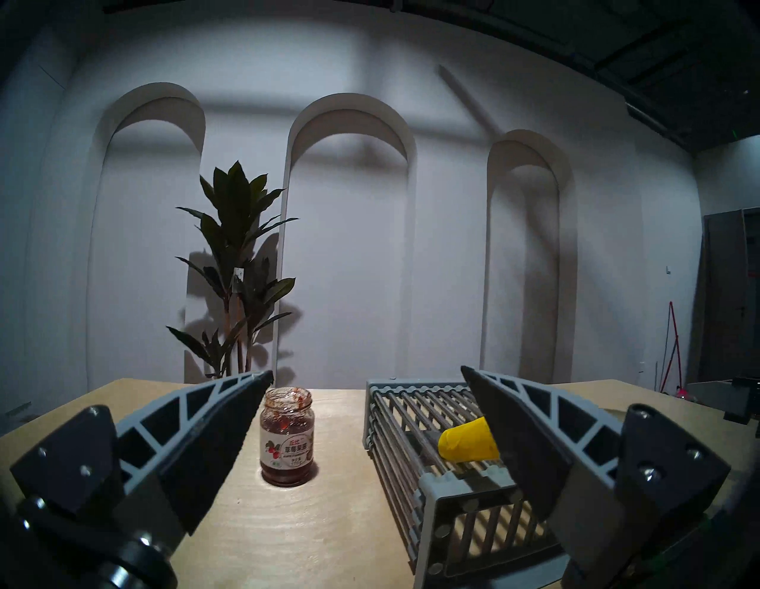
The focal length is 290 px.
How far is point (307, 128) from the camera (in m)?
1.841
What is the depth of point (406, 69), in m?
1.779
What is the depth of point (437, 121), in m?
1.813
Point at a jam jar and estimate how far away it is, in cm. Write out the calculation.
Position in the image: (286, 416)
Edges: (287, 387), (287, 486)
Size in pixels = 486 − 387 = 99 px
Actual size ≈ 10.1 cm
Distance = focal length × actual size ÷ size in pixels = 290 × 10.1 ÷ 99 = 29.6 cm
